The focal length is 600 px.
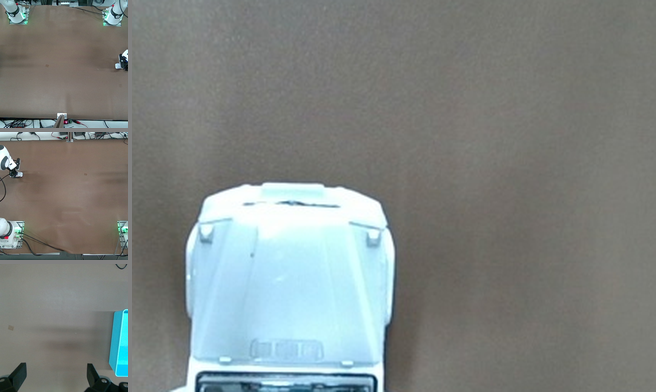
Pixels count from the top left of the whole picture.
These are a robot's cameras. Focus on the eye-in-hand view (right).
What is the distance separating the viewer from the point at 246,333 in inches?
5.10

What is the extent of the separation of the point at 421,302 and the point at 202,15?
98mm

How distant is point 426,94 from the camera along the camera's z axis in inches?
6.48

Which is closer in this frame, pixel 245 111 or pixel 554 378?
pixel 245 111

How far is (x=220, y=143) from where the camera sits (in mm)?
157

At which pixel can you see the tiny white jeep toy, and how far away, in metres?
(289, 315), 0.131 metres

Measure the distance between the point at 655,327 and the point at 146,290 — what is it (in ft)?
0.489

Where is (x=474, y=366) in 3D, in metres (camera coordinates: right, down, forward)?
(0.023, 0.050, 0.176)

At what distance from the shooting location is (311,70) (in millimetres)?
159

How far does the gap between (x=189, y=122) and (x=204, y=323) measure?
5.6cm

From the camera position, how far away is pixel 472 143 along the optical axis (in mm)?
168

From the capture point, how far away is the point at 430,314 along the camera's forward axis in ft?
0.564

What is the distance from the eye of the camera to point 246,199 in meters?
0.133

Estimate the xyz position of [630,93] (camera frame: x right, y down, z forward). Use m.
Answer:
(0.064, -0.028, 0.174)

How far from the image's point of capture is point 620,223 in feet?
0.585

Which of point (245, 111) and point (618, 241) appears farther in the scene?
point (618, 241)

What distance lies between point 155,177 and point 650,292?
0.146 m
